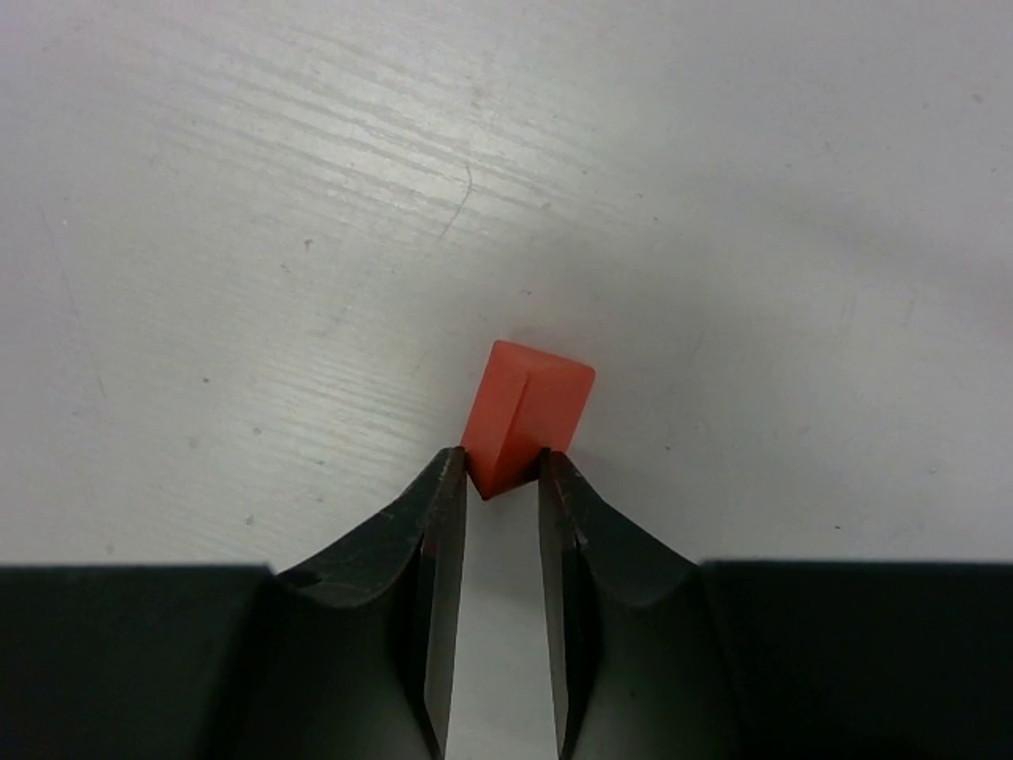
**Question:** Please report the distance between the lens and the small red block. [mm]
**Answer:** 136 millimetres

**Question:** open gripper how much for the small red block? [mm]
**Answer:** 24 millimetres

